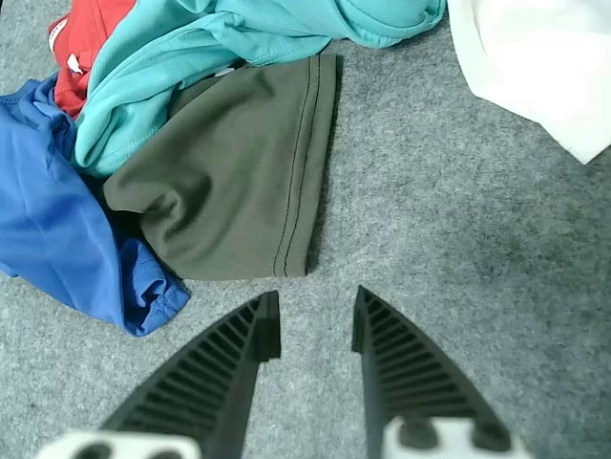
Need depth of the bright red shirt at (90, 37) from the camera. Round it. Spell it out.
thirty-four centimetres

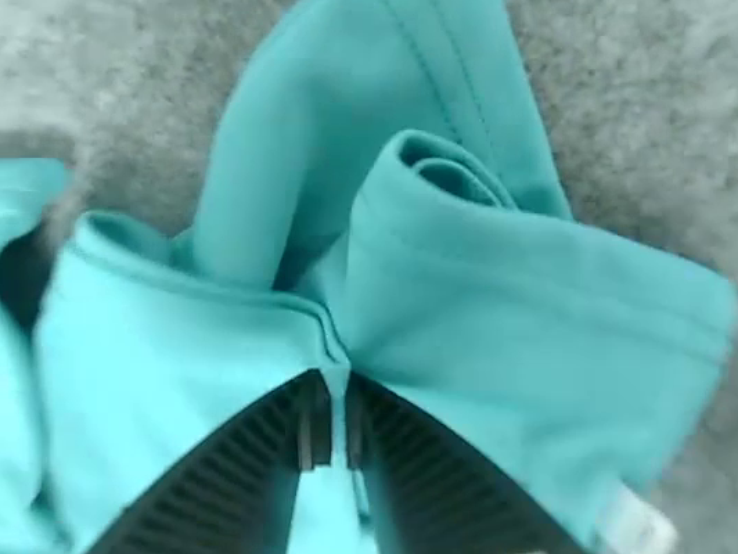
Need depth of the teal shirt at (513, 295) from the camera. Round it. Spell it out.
twelve centimetres

